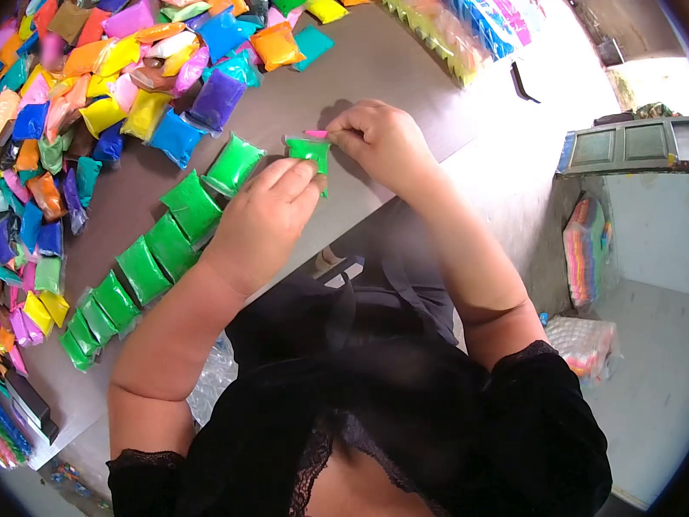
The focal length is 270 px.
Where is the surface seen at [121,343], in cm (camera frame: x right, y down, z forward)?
(-26.4, 10.5, 22.0)

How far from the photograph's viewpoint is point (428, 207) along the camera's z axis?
24.6 cm

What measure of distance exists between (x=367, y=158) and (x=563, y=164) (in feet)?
6.15

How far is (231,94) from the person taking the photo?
225mm

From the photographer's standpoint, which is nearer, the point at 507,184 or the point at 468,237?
the point at 468,237

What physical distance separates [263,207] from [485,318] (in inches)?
10.57

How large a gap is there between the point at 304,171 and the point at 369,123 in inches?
3.02

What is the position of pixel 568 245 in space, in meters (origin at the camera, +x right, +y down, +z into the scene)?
(1.610, -0.075, 1.387)

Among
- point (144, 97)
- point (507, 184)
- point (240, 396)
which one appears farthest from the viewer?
point (507, 184)

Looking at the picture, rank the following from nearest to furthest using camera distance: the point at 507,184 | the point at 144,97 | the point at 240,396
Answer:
the point at 144,97
the point at 240,396
the point at 507,184

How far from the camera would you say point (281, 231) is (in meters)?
0.21

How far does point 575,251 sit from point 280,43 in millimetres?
2067

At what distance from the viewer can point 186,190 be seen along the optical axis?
23.8 centimetres

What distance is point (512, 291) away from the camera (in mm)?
254

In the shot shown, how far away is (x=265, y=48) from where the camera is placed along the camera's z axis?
0.722 ft

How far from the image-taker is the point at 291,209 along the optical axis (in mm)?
216

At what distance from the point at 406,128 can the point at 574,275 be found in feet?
6.83

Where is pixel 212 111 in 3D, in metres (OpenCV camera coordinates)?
(-0.141, -0.158, 0.228)

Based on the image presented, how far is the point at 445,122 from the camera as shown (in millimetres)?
334

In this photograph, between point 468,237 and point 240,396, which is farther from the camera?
point 240,396

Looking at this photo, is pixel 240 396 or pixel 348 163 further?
pixel 240 396

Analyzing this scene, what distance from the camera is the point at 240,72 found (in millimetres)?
230

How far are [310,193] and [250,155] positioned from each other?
0.276 ft
